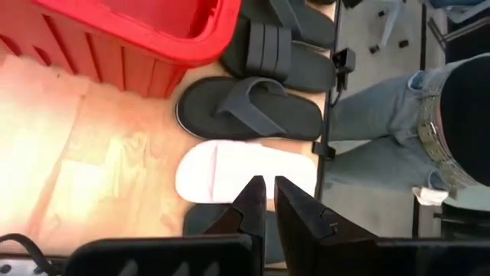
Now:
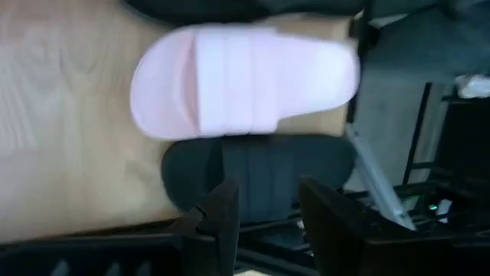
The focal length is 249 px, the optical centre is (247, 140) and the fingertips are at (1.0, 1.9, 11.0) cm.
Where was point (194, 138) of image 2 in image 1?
[209, 203]
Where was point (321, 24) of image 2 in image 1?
[294, 144]
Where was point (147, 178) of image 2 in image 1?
[173, 227]
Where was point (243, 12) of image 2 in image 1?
[244, 135]
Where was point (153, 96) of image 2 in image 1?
[189, 174]
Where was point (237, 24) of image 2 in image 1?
[241, 140]
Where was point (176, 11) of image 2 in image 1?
[207, 131]
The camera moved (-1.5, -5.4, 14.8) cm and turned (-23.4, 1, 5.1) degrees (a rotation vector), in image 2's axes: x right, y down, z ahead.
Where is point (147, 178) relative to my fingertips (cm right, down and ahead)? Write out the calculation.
Same point in image 1: (173, 227)
Lens distortion: small
Without the rotation = (173, 227) rotated by (23.4, -1, -5.1) degrees = (176, 128)
Parallax in y = 128 - 178 = -50 px
Pixels from centre = 128 - 140 = -12 px
Depth = (focal length * move down - pixels from centre * move ahead) / parallax = (249 * (-5.4) - (-12) * 14.8) / (-50) = (-1344.6 - (-177.6)) / (-50) = -1167 / (-50) = 23.3 cm
Right of the camera = (x - centre x) * depth / focal length = (147 - 247) * 23.3 / 249 = -9.4 cm
Down from the camera = (y - centre y) * depth / focal length = (178 - 140) * 23.3 / 249 = 3.6 cm
Offset = (right, down, depth) - fingertips = (-9.4, 3.6, 23.3) - (1.0, 1.9, 11.0) = (-10.4, 1.7, 12.3) cm
Between the fingers? no
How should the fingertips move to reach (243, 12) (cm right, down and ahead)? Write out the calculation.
Same point in image 1: (244, 135)
Lens distortion: small, but the parallax is too slight for a reliable depth
Estimated depth ~ 23.1 cm
Right of the camera = (x - centre x) * depth / focal length = (243 - 247) * 23.1 / 249 = -0.4 cm
Down from the camera = (y - centre y) * depth / focal length = (12 - 140) * 23.1 / 249 = -11.9 cm
Offset = (right, down, depth) - fingertips = (-0.4, -11.9, 23.1) - (1.0, 1.9, 11.0) = (-1.4, -13.8, 12.1) cm
Between the fingers? no
